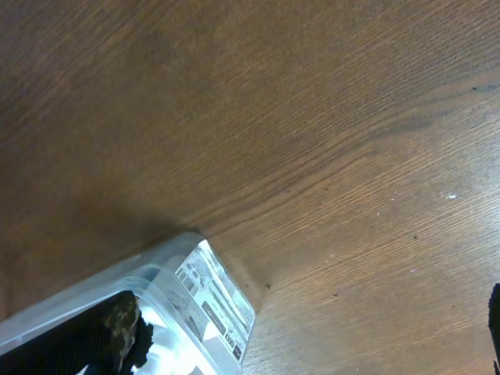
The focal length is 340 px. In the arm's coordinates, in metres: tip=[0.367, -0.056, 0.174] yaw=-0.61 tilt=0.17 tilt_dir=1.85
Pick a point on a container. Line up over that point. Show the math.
Container: at (196, 307)
Spot straight below the gripper: (333, 158)
Offset right in the picture ~ -0.094 m
Offset up in the picture ~ -0.102 m
Picture right, in the arm's axes = (cos(yaw), sin(yaw)) = (cos(-0.61), sin(-0.61)) = (0.820, -0.573)
Picture up, in the arm's axes = (-sin(yaw), cos(yaw)) = (0.573, 0.820)
Move = offset right * picture right + offset up * picture up = -0.094 * (0.820, -0.573) + (-0.102) * (0.573, 0.820) = (-0.136, -0.030) m
New position = tip + move = (0.367, -0.056) + (-0.136, -0.030) = (0.231, -0.086) m
Distance to move = sqrt((-0.136)**2 + (-0.030)**2) = 0.139 m
Already lined up (within 0.02 m)? 0.139 >= 0.02, so no
